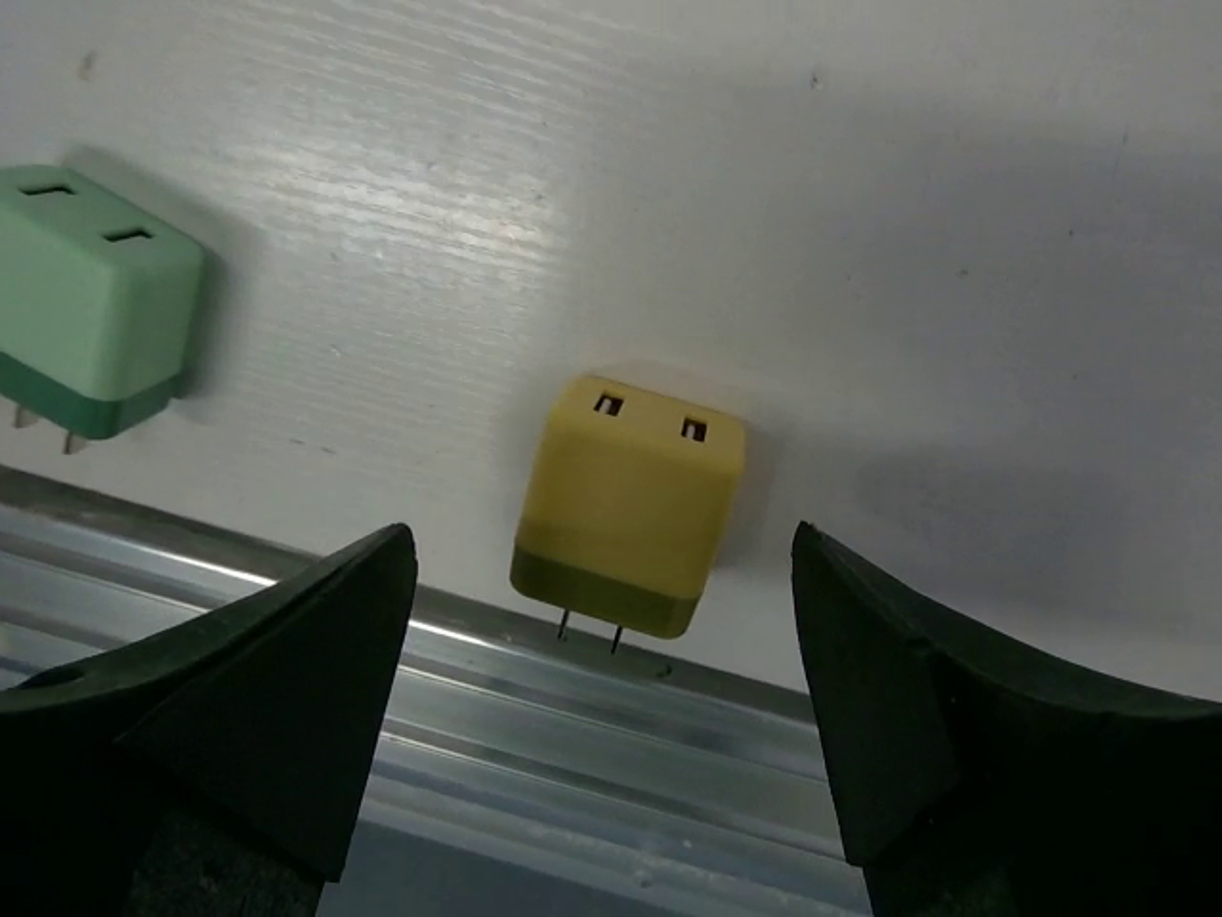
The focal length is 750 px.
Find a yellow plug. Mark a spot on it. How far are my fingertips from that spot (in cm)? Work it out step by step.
Where the fingertips would meet: at (599, 547), depth ~ 14.9 cm
Yellow plug: at (638, 469), depth ~ 14.4 cm
Forward = object depth - fingertip depth = 14.4 - 14.9 = -0.5 cm
Right of the fingertips ~ 0.8 cm
Down from the fingertips ~ -1.6 cm
Total distance = sqrt(forward**2 + right**2 + down**2) = sqrt((-0.5)**2 + 0.8**2 + (-1.6)**2) = 1.9 cm
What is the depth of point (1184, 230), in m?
0.13
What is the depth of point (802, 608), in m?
0.14
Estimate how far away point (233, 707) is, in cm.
8.3
